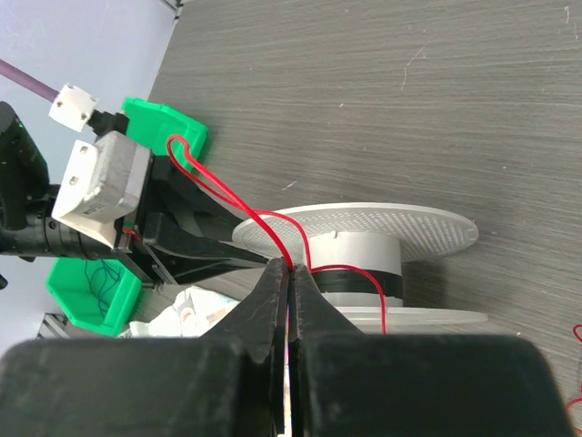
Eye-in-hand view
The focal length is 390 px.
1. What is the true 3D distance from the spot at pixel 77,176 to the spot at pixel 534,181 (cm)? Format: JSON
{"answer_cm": 36.5}
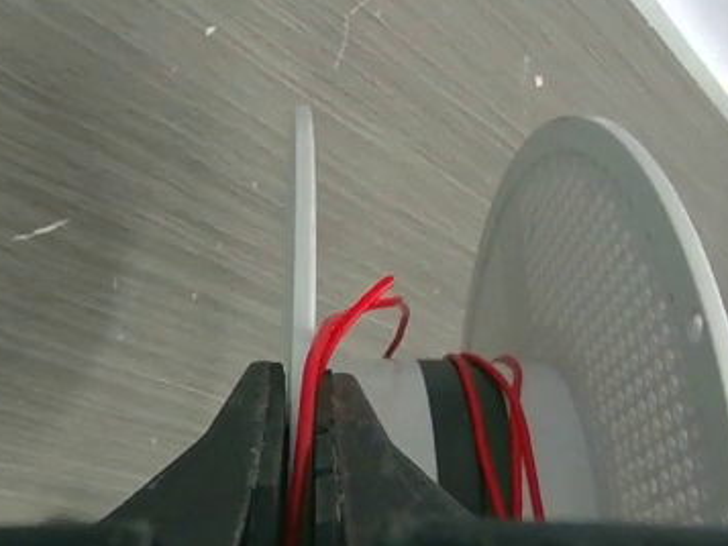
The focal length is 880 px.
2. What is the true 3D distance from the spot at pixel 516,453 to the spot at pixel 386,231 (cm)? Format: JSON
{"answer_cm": 32.9}
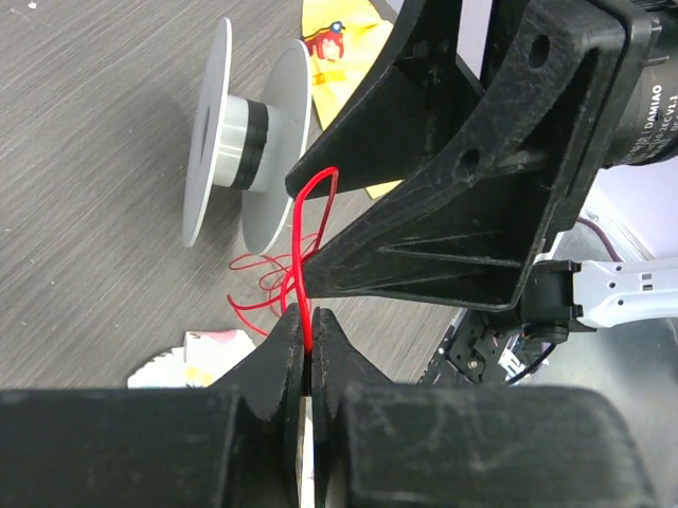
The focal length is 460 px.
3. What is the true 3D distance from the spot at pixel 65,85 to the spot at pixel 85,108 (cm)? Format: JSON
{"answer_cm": 3.1}
